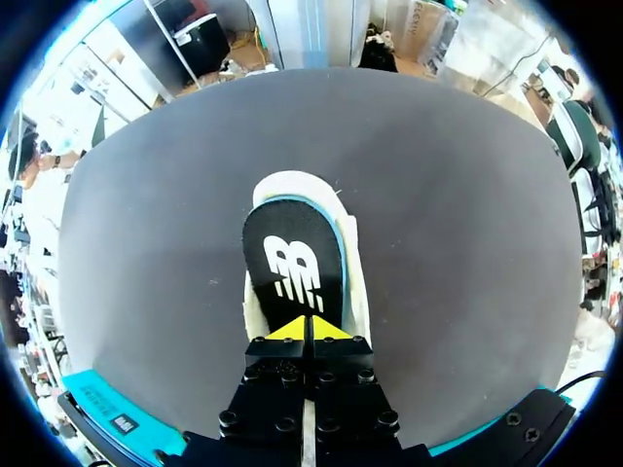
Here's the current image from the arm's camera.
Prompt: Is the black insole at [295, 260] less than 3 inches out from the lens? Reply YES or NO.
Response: NO

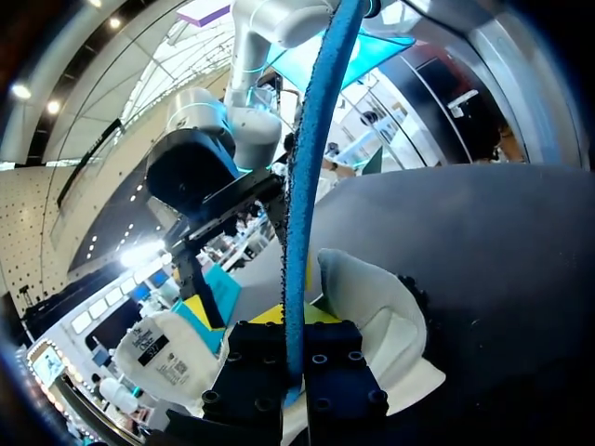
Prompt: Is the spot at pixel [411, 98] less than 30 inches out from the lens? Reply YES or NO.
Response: NO

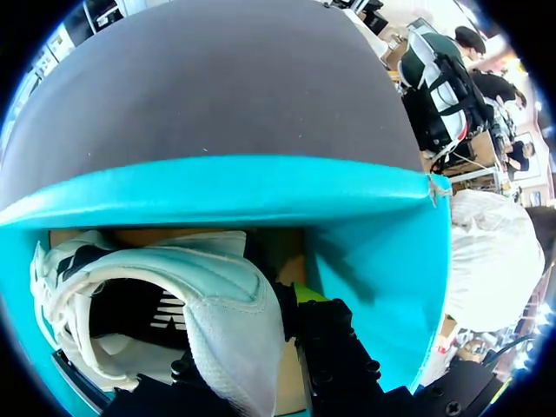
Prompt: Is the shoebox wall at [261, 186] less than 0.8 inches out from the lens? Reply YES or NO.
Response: NO

